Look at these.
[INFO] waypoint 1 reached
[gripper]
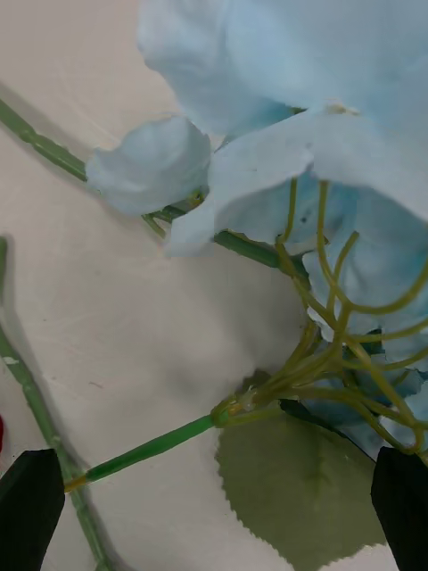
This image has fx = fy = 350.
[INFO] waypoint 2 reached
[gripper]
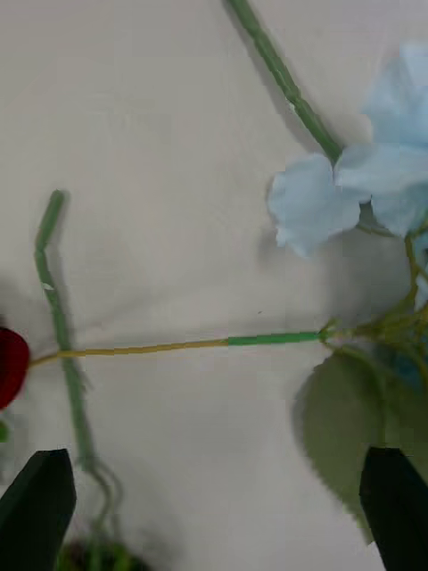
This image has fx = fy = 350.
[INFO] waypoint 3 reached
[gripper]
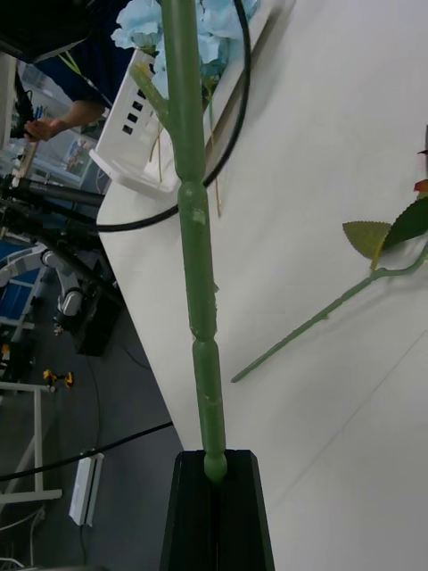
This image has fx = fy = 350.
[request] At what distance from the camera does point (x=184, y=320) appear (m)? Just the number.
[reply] 0.498
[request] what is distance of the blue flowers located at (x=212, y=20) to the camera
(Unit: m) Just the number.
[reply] 0.447
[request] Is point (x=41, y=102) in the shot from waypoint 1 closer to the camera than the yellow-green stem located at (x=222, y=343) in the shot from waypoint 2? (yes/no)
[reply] yes
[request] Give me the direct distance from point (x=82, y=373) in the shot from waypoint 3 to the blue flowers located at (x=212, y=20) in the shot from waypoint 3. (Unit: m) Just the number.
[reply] 2.844
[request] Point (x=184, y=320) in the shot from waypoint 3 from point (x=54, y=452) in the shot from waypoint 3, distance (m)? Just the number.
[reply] 3.025
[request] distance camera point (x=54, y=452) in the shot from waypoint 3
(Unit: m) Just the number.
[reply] 2.901
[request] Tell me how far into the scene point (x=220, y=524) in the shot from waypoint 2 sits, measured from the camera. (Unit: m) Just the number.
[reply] 0.223
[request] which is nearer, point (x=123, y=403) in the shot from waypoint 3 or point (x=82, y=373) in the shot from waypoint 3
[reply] point (x=123, y=403) in the shot from waypoint 3
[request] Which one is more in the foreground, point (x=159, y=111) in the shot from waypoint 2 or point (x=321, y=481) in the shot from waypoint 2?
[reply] point (x=159, y=111) in the shot from waypoint 2
